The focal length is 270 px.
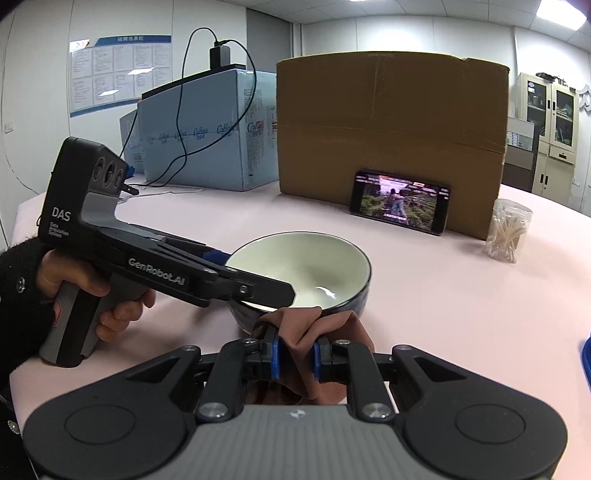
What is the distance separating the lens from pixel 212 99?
0.59 meters

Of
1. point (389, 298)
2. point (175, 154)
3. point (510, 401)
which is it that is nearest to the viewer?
point (510, 401)

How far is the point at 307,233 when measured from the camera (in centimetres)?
28.4

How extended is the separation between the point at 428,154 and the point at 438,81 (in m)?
0.13

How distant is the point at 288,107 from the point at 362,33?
406.7 cm

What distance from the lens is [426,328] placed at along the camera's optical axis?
0.740 ft

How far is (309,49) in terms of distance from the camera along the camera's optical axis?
3778 millimetres

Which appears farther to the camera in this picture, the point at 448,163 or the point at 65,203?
the point at 448,163

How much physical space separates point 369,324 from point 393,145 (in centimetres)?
33.1

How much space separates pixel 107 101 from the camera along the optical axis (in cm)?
206.0

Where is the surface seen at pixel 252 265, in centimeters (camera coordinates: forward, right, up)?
(26.8, -4.1, -2.5)

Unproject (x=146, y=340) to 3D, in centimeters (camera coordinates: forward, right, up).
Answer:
(21.8, -13.8, -9.0)

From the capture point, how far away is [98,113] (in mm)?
2032

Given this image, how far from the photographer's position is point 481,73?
30.3cm

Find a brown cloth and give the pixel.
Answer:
(310,333)

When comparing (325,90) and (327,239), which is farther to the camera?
(325,90)

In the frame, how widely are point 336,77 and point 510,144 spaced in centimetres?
214.3

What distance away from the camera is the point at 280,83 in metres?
0.51
